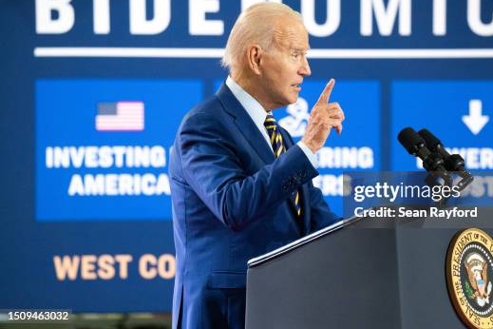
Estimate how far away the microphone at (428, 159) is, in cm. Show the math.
Opposite edges: (404, 128), (448, 184)
Real size parallel to the image plane ~ 15.8 cm
Size in pixels = sqrt((448 - 404)**2 + (184 - 128)**2) = 71 px
Focal length ~ 2970 px
Distance = focal length * real size / size in pixels = 2970 * 15.8 / 71 = 660.9 cm
